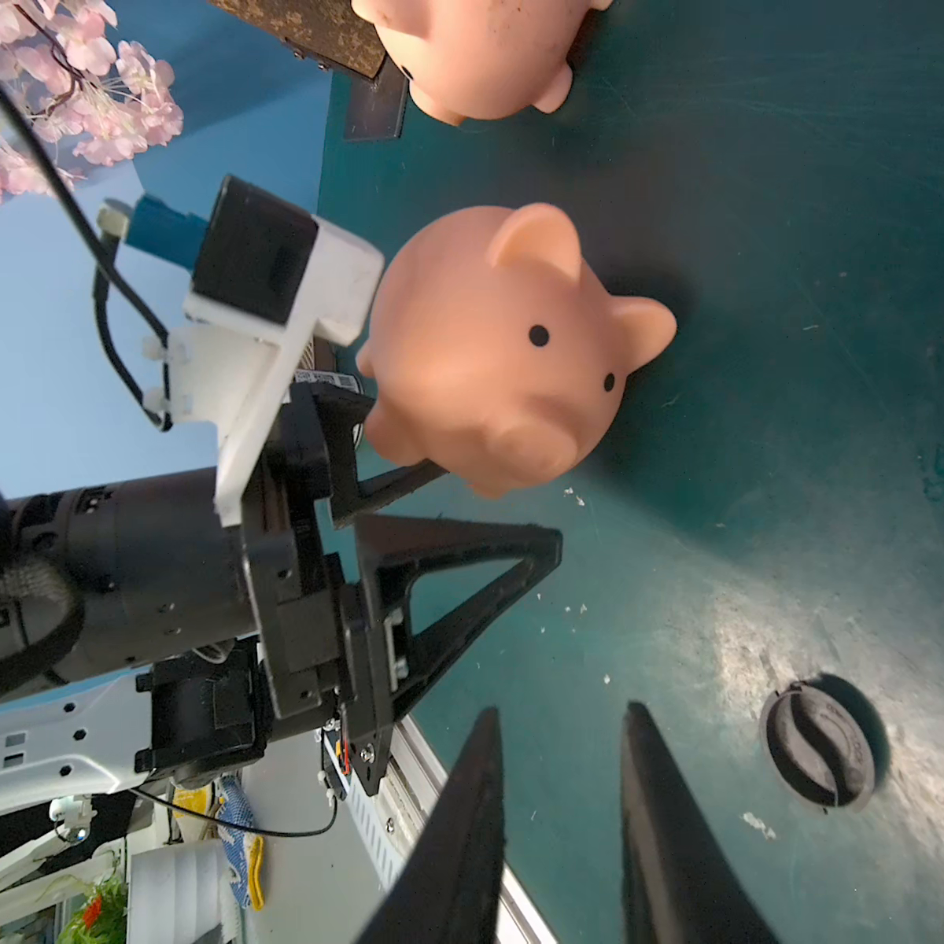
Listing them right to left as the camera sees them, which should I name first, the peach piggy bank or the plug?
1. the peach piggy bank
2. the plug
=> 2
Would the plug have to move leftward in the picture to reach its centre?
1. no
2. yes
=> 2
